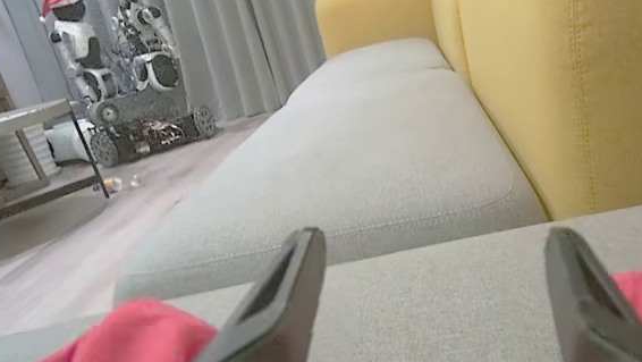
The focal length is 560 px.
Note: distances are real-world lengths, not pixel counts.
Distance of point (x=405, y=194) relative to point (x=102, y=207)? about 6.9 feet
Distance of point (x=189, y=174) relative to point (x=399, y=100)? about 5.7 feet
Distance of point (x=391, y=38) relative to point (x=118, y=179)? about 5.0 feet
